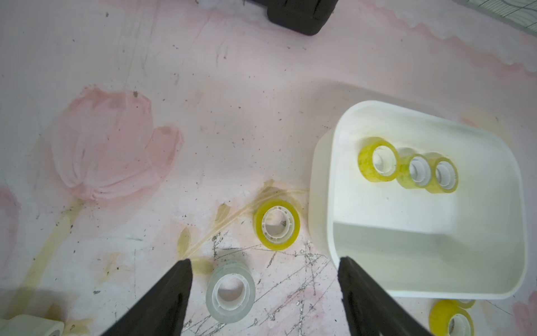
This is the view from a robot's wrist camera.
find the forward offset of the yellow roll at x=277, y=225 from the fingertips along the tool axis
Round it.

4 inches forward.

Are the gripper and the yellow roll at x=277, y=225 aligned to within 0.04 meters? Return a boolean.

False

